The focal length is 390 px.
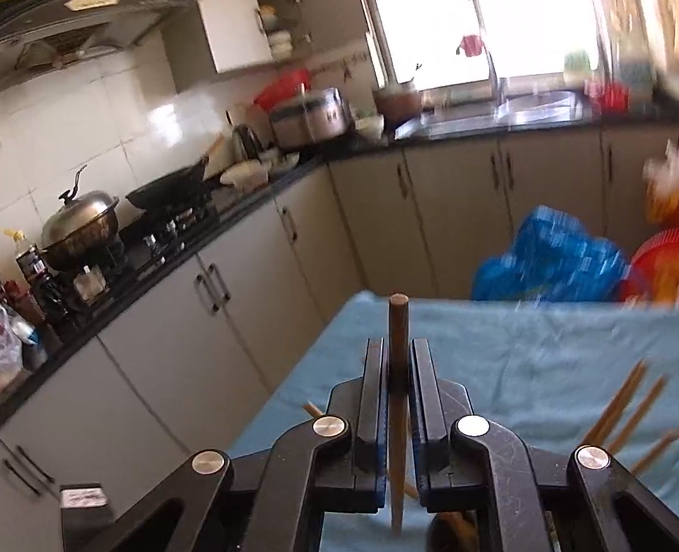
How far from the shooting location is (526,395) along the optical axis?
38.2 centimetres

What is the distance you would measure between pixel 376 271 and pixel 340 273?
195mm

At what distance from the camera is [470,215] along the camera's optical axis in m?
1.422

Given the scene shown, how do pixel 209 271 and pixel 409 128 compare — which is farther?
pixel 409 128

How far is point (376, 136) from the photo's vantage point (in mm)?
1603

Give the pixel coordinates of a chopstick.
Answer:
(397, 419)

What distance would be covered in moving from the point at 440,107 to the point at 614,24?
96.2 cm

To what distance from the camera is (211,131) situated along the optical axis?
173.6 centimetres

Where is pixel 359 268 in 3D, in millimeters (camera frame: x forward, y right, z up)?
(1855, 96, 37)

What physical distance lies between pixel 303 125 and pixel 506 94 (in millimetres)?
935

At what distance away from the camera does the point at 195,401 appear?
1.080 metres

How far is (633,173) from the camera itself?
1000mm

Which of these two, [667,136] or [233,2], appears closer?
[667,136]

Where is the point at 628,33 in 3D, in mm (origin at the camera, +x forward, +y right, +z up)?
(1003, 1135, 972)

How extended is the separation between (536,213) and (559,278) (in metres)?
0.231

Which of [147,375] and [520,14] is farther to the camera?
[520,14]

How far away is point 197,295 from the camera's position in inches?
43.06

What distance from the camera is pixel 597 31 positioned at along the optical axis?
3.862ft
